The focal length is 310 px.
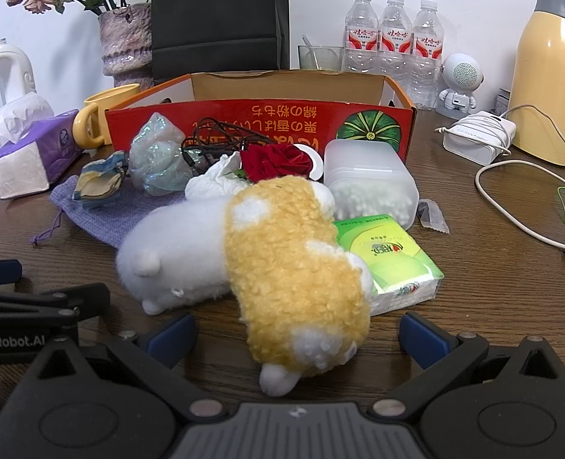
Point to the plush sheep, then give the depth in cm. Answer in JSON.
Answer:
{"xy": [257, 242], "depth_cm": 12.6}

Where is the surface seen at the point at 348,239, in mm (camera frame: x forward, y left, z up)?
(180, -38, -6)

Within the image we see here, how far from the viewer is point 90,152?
1.299ft

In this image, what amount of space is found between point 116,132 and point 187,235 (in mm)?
247

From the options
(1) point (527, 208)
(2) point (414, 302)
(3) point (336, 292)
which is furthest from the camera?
(1) point (527, 208)

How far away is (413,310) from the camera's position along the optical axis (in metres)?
0.16

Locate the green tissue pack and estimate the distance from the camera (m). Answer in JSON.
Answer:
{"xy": [391, 259], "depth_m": 0.164}

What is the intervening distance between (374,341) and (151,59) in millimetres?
652

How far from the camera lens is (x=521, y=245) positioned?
201 mm

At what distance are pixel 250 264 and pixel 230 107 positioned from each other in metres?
0.20

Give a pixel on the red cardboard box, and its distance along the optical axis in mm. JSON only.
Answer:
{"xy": [257, 120], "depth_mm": 273}

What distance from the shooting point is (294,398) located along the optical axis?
12.5cm

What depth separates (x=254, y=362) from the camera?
14.0cm

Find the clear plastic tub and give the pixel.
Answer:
(370,187)

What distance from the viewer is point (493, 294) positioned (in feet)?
0.54

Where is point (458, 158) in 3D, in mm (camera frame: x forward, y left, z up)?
(337, -216, 90)

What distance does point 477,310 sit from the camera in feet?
0.51

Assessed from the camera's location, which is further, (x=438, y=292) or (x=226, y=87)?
(x=226, y=87)

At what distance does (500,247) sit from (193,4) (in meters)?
0.59

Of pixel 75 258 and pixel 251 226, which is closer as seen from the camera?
pixel 251 226

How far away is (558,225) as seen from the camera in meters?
0.22
